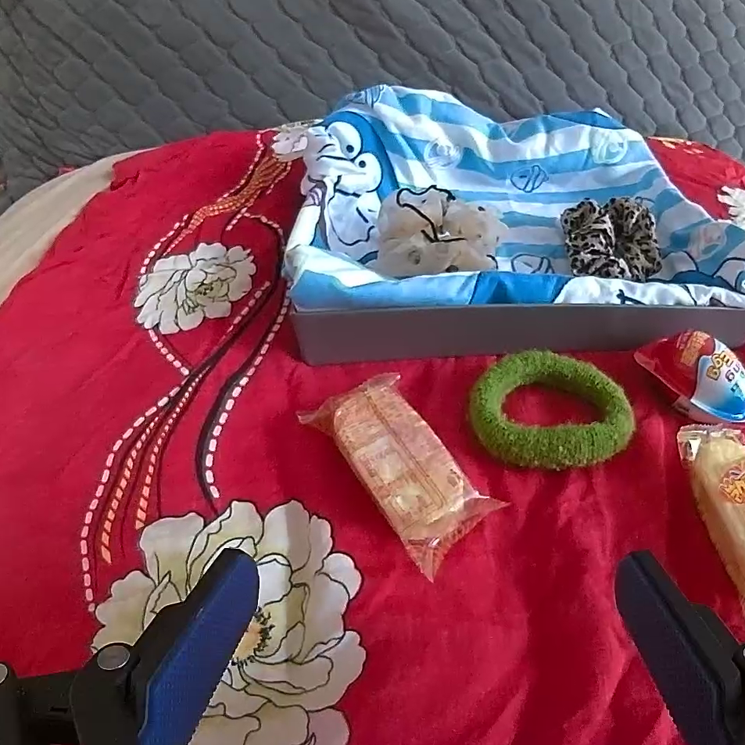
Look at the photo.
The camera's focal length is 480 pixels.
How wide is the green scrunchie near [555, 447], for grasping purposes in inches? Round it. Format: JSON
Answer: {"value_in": 3}
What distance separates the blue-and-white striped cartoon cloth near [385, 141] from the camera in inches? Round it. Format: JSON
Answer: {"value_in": 14}
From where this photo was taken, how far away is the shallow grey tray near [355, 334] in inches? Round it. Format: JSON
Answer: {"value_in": 10}
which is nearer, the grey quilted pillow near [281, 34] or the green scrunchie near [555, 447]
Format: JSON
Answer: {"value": "green scrunchie"}
